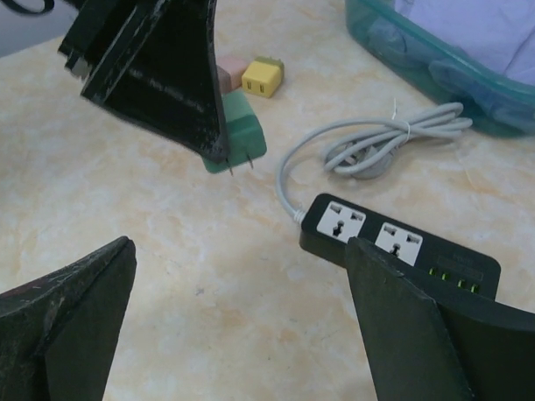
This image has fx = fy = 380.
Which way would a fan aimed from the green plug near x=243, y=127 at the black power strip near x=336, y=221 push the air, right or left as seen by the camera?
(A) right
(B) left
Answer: (A) right
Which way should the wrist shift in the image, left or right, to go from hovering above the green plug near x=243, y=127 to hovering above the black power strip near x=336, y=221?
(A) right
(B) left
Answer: (A) right
